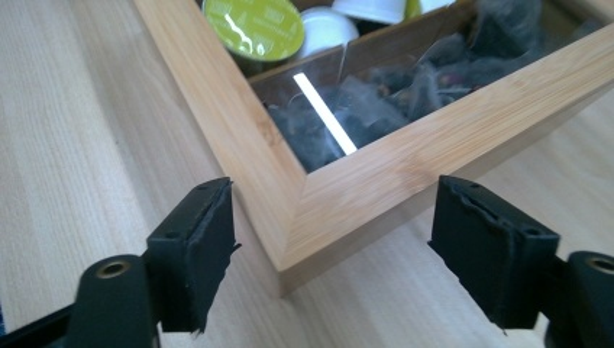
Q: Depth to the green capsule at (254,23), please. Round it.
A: 16 centimeters
